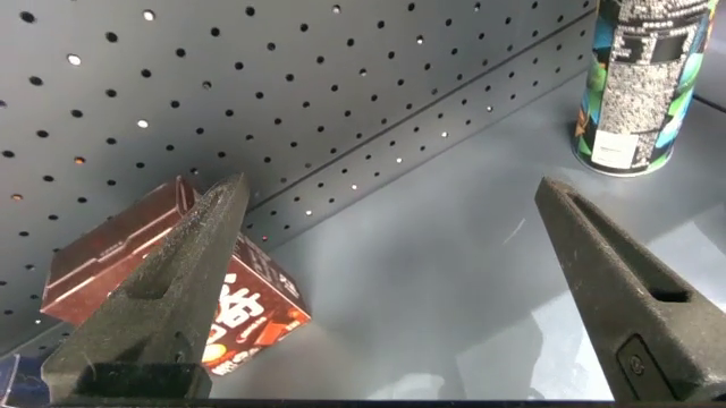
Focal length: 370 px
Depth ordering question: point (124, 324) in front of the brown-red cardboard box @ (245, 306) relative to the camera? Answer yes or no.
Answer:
yes
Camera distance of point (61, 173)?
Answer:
25.1 cm
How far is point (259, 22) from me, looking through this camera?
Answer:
23.7 cm
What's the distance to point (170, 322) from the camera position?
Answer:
7.4 cm
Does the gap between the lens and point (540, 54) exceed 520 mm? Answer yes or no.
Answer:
no
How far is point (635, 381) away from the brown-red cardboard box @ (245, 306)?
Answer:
23.0 cm
